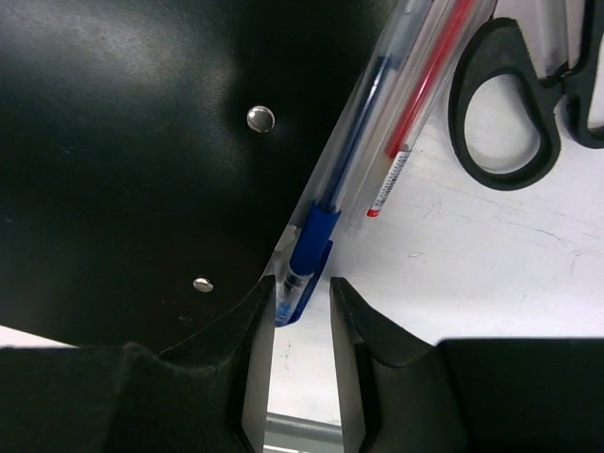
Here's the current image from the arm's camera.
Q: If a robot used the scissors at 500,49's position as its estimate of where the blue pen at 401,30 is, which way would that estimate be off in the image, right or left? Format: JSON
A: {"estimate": "right"}
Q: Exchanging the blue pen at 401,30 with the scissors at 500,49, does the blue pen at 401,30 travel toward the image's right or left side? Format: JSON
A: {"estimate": "right"}
